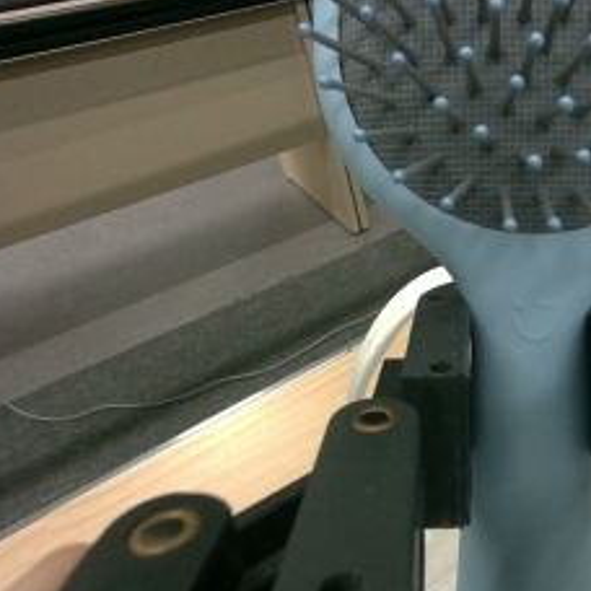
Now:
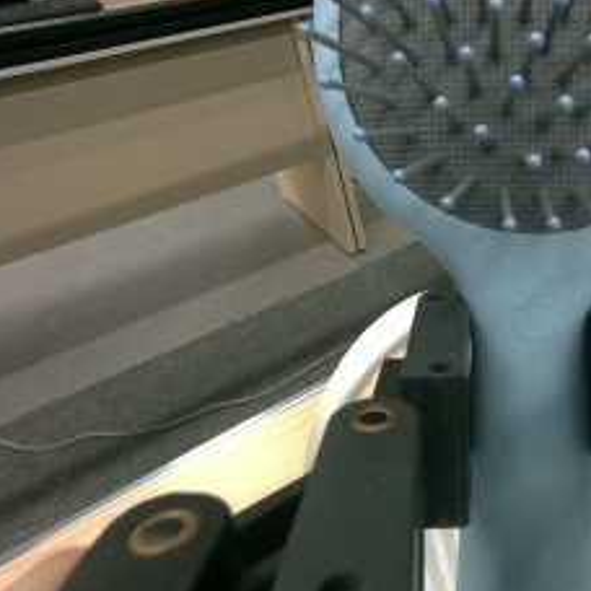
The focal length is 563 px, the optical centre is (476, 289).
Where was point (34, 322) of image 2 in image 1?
[46, 299]
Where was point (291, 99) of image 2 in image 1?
[295, 80]
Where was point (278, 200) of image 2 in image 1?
[281, 180]
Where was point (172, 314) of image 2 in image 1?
[180, 292]
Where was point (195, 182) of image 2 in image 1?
[202, 163]
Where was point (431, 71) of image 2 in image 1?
moved
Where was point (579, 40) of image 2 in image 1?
moved
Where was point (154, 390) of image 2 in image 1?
[165, 364]
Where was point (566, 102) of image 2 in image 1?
moved
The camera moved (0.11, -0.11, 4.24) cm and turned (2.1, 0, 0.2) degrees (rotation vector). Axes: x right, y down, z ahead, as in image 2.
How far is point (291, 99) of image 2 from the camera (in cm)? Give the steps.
In image 1: (295, 80)
Lens distortion: small
Corrected for the turn = (295, 80) rotated by (-2.1, 0, -0.2) degrees = (297, 104)
Disparity in x = 297 - 291 = 6 px, too small to triangulate
Depth ≈ 144.7 cm
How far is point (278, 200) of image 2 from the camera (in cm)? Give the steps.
In image 1: (281, 180)
Lens distortion: small
Corrected for the turn = (281, 180) rotated by (-2.1, 0, -0.2) degrees = (282, 202)
Disparity in x = 282 - 278 = 4 px, too small to triangulate
Depth ≈ 215.0 cm
